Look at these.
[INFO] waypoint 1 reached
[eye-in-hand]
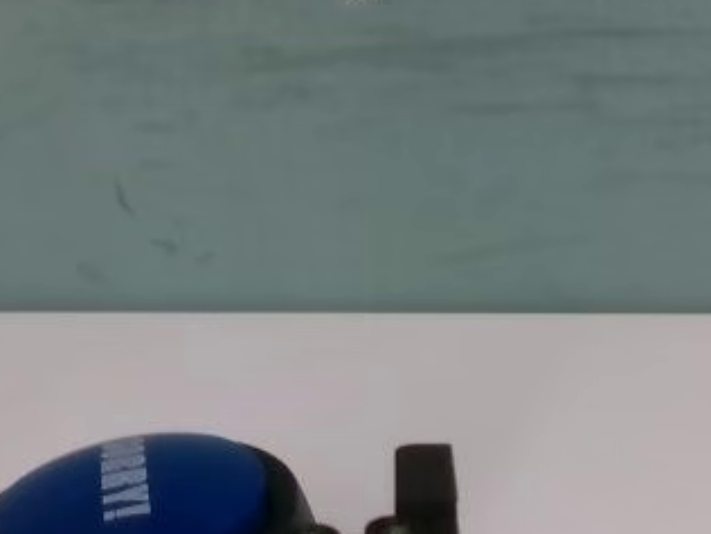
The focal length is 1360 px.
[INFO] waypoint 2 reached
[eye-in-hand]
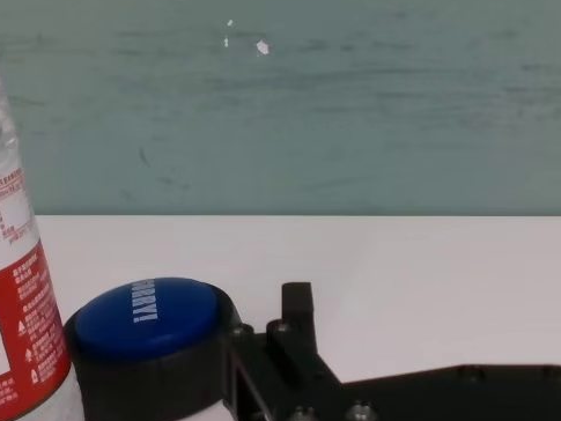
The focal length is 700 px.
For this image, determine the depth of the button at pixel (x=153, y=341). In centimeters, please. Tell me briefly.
The depth at the button at pixel (x=153, y=341) is 29.2cm.
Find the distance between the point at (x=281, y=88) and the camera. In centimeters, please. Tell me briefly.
The point at (x=281, y=88) lies at roughly 49.2cm from the camera.
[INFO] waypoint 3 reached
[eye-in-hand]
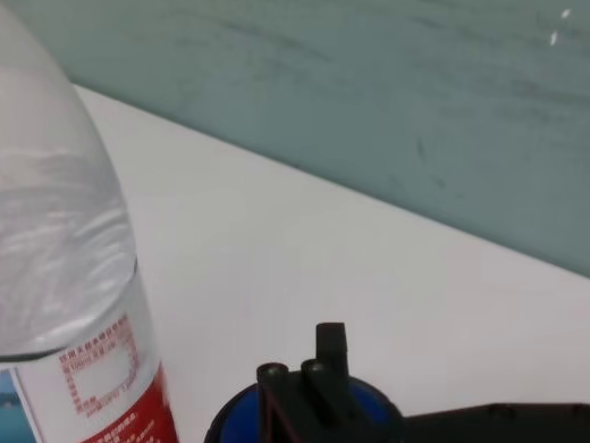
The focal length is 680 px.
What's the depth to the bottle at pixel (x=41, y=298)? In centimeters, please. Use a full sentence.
Along the camera's viewing axis, the bottle at pixel (x=41, y=298) is 16.8cm out.
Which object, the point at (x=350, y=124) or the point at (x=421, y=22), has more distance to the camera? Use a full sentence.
For the point at (x=350, y=124) versus the point at (x=421, y=22), the deeper object is the point at (x=350, y=124).
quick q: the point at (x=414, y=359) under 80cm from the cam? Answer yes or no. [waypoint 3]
Yes
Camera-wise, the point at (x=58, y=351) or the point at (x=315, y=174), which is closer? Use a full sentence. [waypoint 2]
Of the point at (x=58, y=351) and the point at (x=315, y=174), nearest the camera position is the point at (x=58, y=351).
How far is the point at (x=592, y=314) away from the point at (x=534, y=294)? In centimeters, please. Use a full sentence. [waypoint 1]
The actual distance between the point at (x=592, y=314) and the point at (x=534, y=294) is close to 2.3cm.
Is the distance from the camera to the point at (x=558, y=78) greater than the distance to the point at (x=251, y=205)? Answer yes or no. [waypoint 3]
No
